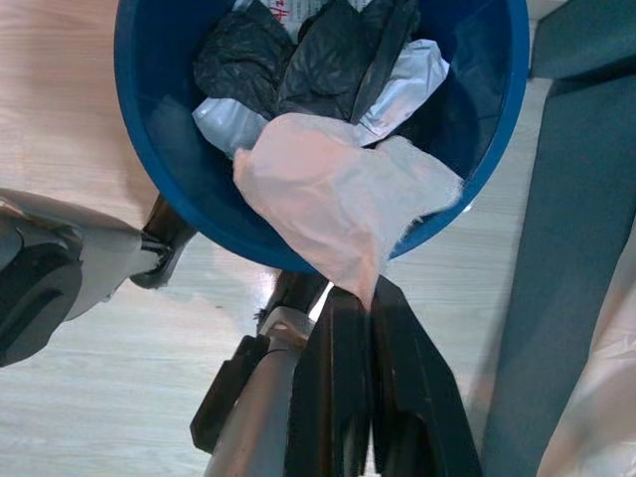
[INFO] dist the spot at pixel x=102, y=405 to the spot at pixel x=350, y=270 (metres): 0.713
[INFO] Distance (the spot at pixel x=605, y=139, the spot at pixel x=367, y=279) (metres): 0.475
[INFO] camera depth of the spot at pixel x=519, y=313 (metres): 0.589
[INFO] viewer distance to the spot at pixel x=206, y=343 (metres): 0.622
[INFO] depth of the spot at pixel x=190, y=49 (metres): 0.369
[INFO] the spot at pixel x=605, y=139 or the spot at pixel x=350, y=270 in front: spot at pixel x=350, y=270
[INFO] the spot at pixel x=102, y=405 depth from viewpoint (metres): 0.650
